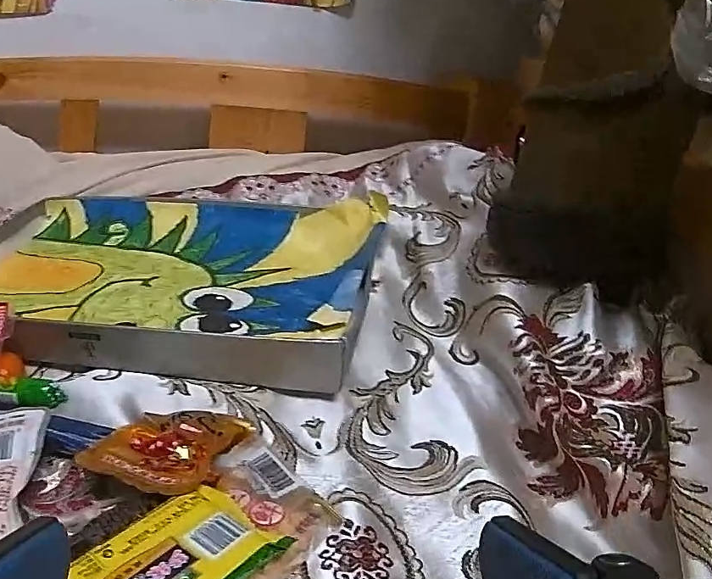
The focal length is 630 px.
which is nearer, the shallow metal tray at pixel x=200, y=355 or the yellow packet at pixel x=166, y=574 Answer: the yellow packet
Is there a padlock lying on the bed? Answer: No, there is no padlock in view on the bed.
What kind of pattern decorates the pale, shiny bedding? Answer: Swirling scrolls and dark red floral motifs
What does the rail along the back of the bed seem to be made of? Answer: It seems to be made of wood.
